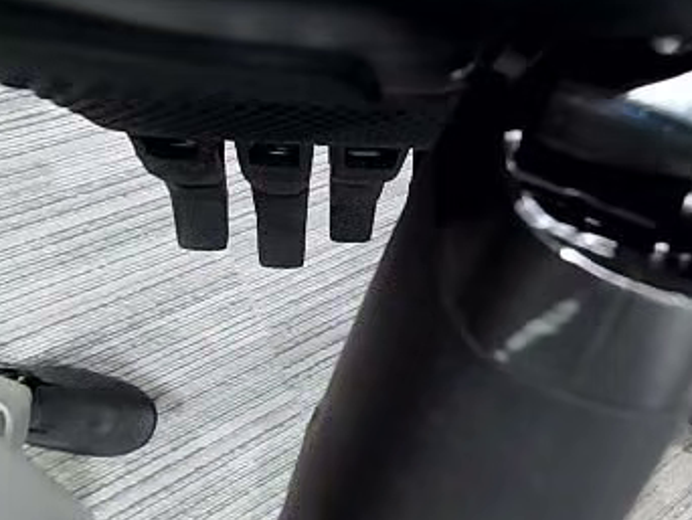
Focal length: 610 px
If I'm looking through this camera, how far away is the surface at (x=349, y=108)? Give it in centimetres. The depth is 7 cm.
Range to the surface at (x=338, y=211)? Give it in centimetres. It's 16 cm away.
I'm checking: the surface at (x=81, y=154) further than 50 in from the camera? no
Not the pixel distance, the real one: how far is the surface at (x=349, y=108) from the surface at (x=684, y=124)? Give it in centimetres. approx 4 cm
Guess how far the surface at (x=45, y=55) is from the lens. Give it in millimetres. Around 62 mm.
